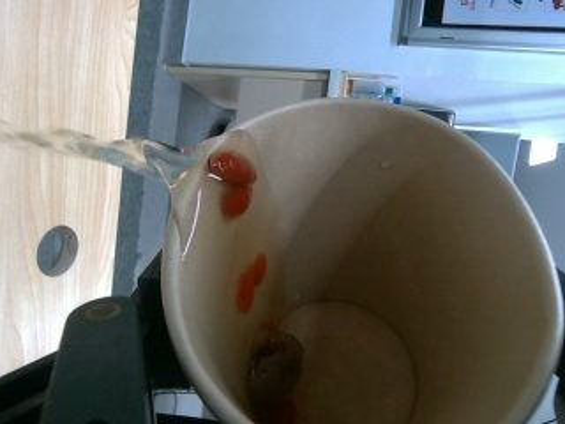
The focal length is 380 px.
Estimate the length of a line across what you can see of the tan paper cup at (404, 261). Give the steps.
True size ≈ 7.5 cm
Edge pixels: (163, 260), (551, 263)
Size in the image = √((551 − 163)² + (263 − 260)²) = 388 px
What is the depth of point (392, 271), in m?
0.136
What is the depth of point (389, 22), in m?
1.371
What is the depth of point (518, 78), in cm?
130.7
